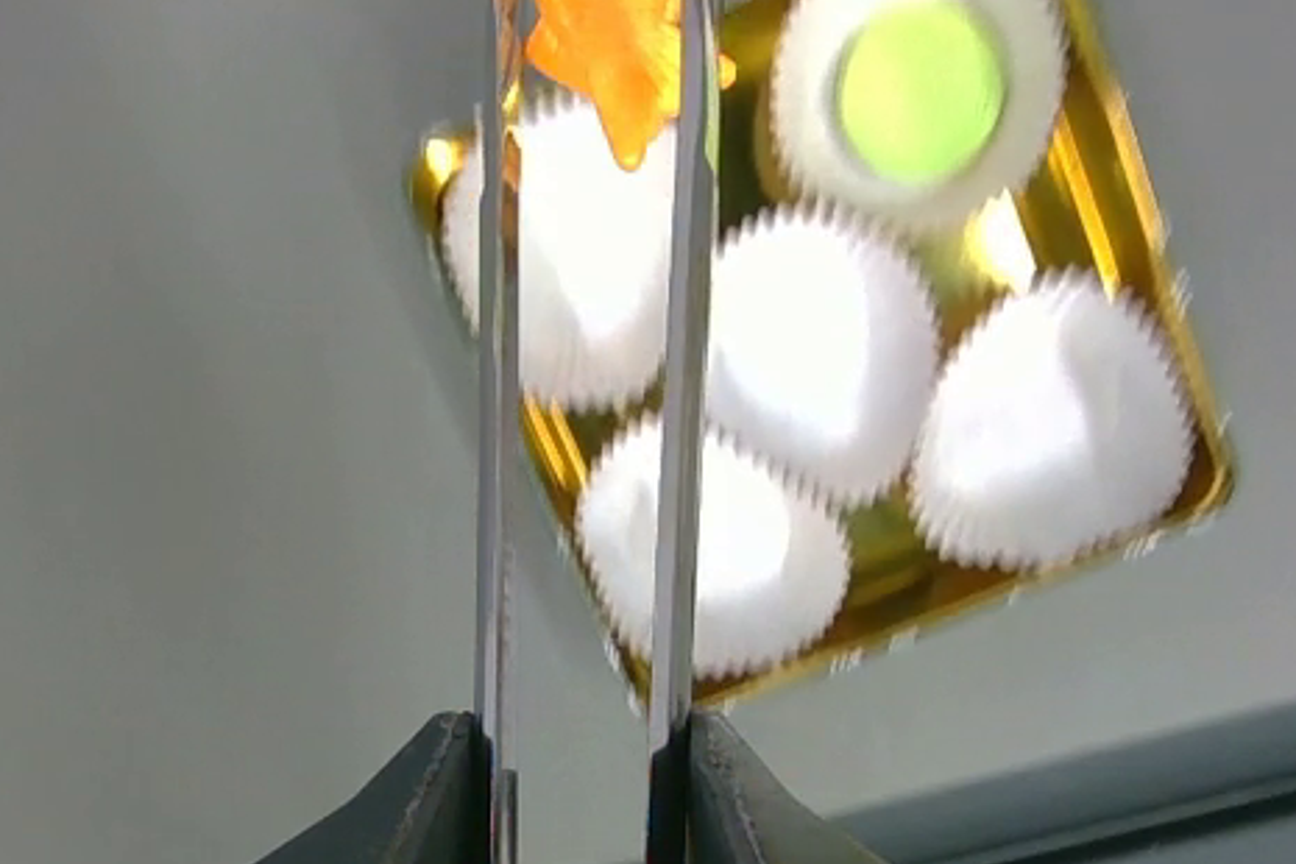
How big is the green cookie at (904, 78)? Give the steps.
True span: about 4.3 cm
Edge pixels: (859, 33), (977, 151)
Span in the image = sqrt((977 - 859)^2 + (151 - 33)^2) = 167 px
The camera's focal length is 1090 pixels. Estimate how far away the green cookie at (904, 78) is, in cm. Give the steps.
Depth = focal length * true span / span in the image = 1090 * 4.3 / 167 = 28.1 cm
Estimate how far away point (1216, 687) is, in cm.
34.8
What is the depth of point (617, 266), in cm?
29.8
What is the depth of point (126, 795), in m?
0.386
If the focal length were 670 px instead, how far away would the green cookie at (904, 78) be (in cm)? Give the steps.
Depth = focal length * true span / span in the image = 670 * 4.3 / 167 = 17.3 cm
